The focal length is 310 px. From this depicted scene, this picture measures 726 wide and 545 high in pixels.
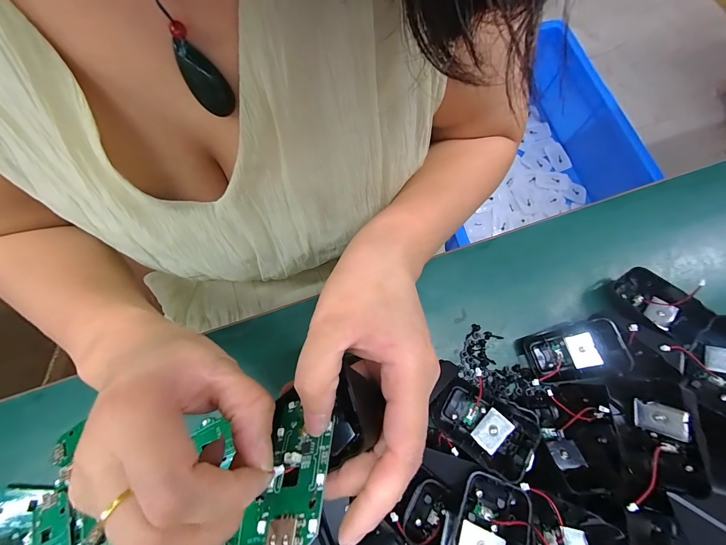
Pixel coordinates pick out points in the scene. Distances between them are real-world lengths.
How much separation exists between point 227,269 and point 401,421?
14.3 centimetres

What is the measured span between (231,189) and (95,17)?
75 mm

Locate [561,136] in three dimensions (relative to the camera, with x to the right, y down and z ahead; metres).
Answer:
(0.475, -0.325, 0.737)

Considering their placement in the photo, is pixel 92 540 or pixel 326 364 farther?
pixel 92 540

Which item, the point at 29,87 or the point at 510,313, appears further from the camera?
the point at 510,313

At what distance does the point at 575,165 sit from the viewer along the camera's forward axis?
0.72 meters

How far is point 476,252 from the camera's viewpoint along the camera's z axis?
31.6 centimetres

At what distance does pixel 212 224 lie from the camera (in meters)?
0.17

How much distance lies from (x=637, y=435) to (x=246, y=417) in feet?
0.89

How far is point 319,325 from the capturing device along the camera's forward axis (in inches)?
5.73

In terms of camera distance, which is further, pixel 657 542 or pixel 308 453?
pixel 657 542

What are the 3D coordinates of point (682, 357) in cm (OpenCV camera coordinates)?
(24.9, 6.6, 24.0)

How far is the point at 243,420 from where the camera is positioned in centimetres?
13.7

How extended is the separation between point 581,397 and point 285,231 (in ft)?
0.91

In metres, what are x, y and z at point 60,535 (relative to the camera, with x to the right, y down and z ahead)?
(-0.226, 0.196, 0.229)

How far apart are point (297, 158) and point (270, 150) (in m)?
0.01

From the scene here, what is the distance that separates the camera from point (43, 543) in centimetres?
23.0

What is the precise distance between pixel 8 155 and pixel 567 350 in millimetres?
406

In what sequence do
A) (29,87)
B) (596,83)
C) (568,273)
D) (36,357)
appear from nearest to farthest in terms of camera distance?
(29,87)
(568,273)
(596,83)
(36,357)

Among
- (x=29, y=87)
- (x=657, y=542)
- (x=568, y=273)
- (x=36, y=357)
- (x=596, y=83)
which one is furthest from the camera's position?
(x=36, y=357)

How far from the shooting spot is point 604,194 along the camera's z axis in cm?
65.8

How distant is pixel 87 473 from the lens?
110 millimetres

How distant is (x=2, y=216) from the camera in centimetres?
21.0
